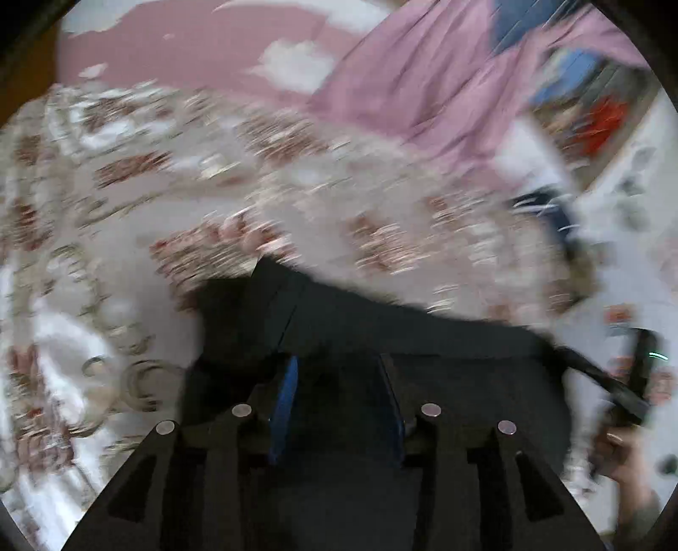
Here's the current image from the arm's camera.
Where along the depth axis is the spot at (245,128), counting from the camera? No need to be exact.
43 centimetres.

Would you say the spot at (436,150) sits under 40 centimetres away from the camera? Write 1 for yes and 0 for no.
0

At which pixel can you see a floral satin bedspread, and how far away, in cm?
(127,212), 20 centimetres

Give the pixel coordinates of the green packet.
No green packet in this image.

